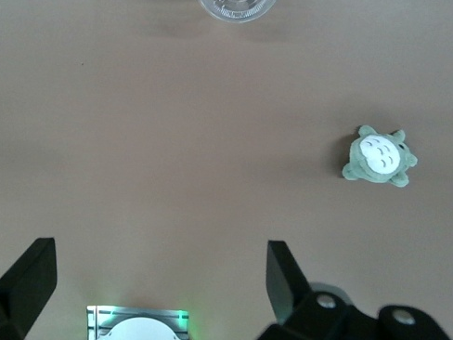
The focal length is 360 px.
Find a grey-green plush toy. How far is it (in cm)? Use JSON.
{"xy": [381, 159], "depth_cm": 53.3}
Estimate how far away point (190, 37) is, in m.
0.551
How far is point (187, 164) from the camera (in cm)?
60.7
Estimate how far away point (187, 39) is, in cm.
55.2
